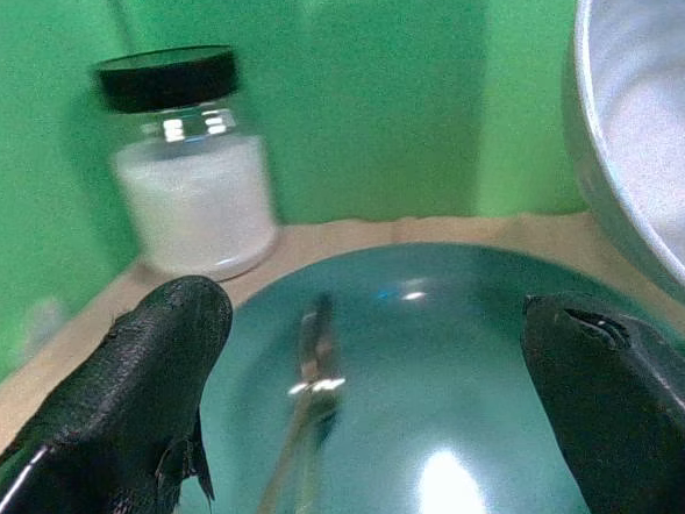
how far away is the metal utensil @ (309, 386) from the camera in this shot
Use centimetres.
about 20.7 centimetres
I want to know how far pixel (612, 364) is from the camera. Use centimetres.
about 7.2 centimetres
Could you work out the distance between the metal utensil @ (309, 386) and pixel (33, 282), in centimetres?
about 18.5 centimetres
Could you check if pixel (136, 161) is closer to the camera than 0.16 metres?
no
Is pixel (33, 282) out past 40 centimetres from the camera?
no
